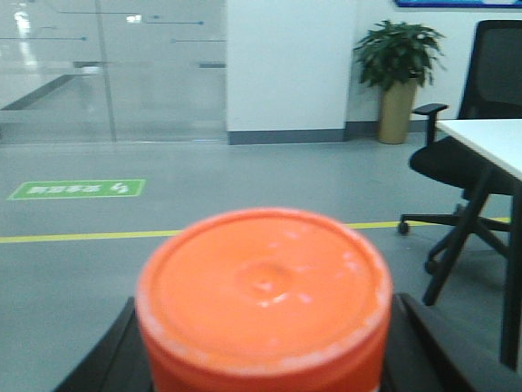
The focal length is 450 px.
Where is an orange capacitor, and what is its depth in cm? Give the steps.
Pixel: (263, 282)
Endpoints: (139, 322), (390, 322)
Span in pixels = 390 − 139 = 251 px
Actual span ≈ 4.2 cm
Depth = focal length × actual span ÷ span in pixels = 450 × 4.2 ÷ 251 = 7.5 cm
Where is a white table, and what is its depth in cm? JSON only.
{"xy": [507, 146], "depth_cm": 125.4}
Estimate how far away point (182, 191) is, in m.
2.770
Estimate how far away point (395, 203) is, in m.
2.640
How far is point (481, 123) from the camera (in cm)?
149.8
